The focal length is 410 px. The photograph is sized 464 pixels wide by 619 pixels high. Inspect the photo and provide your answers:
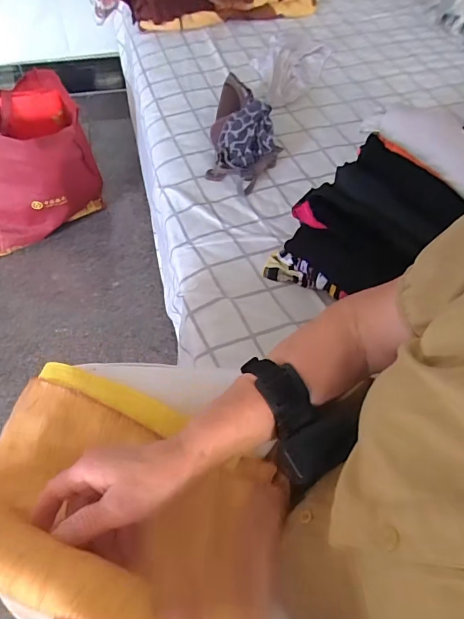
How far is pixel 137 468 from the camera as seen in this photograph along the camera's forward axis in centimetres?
29.7

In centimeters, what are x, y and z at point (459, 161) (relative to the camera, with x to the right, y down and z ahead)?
(29.1, -19.0, 56.6)

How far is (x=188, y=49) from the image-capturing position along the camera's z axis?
1.03 m

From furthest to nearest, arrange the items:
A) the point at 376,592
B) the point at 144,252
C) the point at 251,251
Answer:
the point at 144,252, the point at 251,251, the point at 376,592

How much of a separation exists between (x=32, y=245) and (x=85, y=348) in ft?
1.29

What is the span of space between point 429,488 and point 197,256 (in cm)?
49.7

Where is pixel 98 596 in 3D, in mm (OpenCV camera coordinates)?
(-84, 178, 244)

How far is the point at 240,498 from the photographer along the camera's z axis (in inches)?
14.93

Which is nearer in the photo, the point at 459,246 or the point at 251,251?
the point at 459,246

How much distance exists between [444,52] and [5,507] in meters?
1.37

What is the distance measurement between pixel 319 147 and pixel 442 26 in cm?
70.4

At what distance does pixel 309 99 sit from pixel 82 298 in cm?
73.1

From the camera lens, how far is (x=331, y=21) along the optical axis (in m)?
1.20

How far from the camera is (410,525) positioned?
21.2 cm

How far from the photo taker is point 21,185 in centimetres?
101.5

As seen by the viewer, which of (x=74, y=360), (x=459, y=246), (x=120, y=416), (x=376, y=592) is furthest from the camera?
(x=74, y=360)

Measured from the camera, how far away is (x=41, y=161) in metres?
0.96

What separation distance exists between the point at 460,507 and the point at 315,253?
450 mm

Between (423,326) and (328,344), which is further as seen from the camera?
(328,344)

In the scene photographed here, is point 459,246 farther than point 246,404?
No

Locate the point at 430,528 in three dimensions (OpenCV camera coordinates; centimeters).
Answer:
(9.3, 10.4, 20.3)

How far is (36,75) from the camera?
1066 millimetres

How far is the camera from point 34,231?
3.691ft
